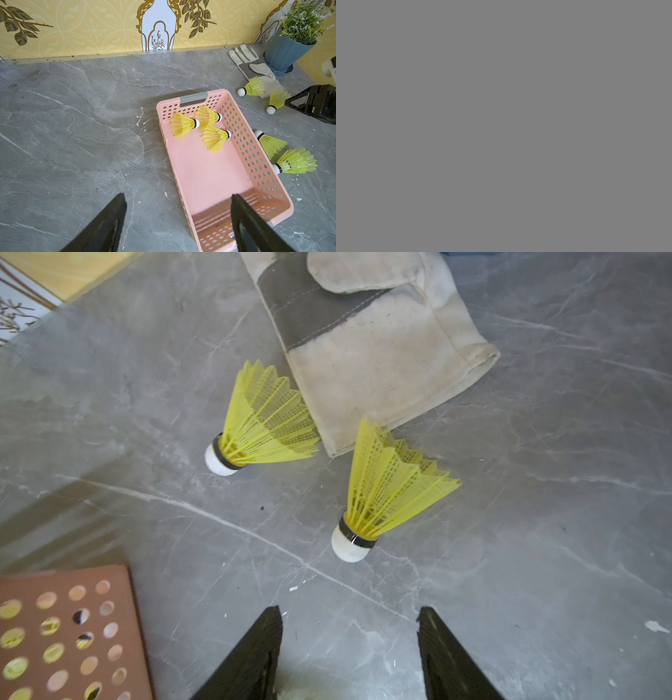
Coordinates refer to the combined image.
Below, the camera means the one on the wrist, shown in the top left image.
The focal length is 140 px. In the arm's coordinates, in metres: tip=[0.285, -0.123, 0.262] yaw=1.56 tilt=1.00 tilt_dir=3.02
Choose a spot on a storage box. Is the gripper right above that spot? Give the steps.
Storage box: pixel (257, 152)
Going straight down, the gripper lands at: (157, 206)
Error right in the image ≈ 0.228 m
Error up in the image ≈ 0.103 m
Image right, in the arm's axes = (cos(yaw), sin(yaw)) = (cos(1.56), sin(1.56)) = (0.011, 1.000)
Image up, in the arm's axes = (-sin(yaw), cos(yaw)) = (-1.000, 0.011)
Move = error right × image right + error up × image up = 0.228 × (0.011, 1.000) + 0.103 × (-1.000, 0.011) = (-0.100, 0.229) m
New position = tip + move = (0.285, -0.123) + (-0.100, 0.229) = (0.185, 0.106) m
Distance to move = √((-0.100)² + 0.229²) = 0.250 m
Lined up (within 0.02 m)? 0.250 ≥ 0.02, so no
